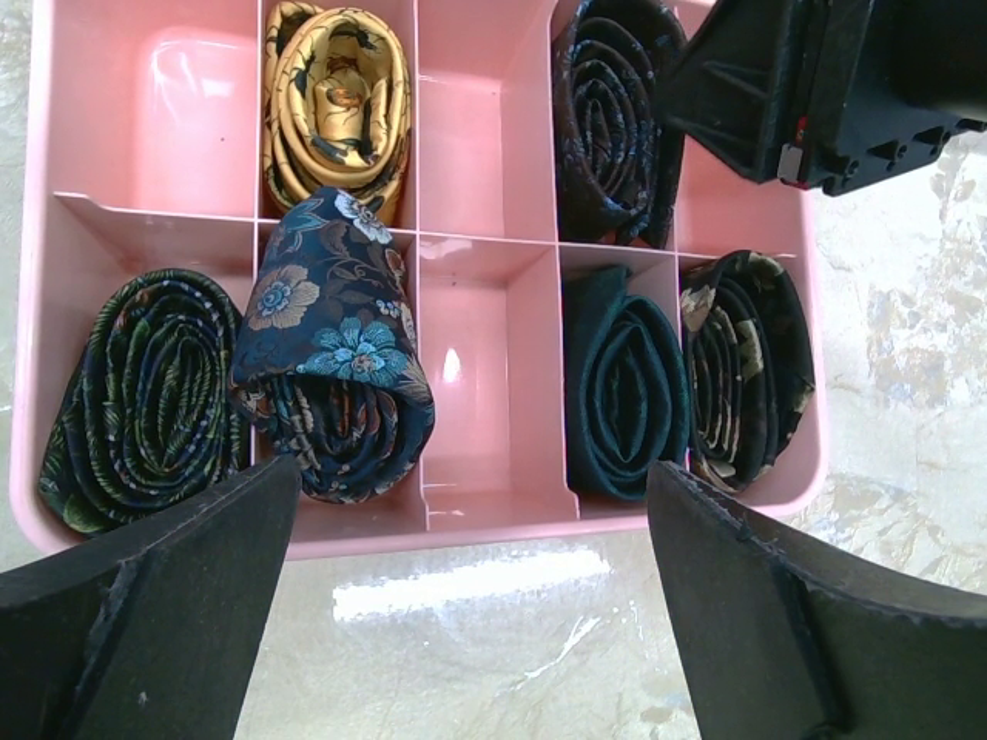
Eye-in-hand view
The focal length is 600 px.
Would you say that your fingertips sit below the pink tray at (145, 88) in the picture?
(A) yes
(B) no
(A) yes
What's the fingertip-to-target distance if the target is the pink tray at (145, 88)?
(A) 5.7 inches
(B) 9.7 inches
(B) 9.7 inches
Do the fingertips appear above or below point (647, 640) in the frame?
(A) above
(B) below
(A) above
